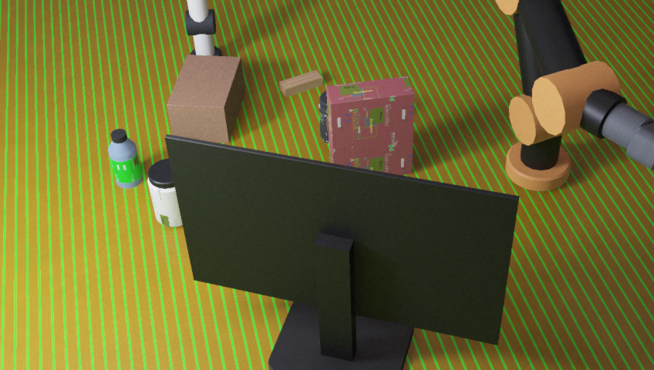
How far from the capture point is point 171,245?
1778 mm

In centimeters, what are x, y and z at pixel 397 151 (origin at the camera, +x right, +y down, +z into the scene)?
(14.0, -6.6, 185.0)

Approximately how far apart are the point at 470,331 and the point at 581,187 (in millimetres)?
535

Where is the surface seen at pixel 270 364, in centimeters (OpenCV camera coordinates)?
(-9.4, 30.0, 155.7)

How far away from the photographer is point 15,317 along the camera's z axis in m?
1.665

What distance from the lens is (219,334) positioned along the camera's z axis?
5.315ft

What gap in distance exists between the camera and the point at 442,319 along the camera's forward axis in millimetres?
1454

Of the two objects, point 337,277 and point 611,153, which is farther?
point 611,153

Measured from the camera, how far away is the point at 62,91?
2.145 m

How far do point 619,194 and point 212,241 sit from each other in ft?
2.730

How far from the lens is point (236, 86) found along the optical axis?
2024mm

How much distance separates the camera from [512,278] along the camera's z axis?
1.686 meters

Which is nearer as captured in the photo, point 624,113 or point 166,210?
point 624,113

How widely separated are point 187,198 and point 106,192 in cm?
51.0

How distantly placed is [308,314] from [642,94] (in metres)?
0.945

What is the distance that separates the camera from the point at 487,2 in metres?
2.348

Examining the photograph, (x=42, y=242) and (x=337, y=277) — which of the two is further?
(x=42, y=242)
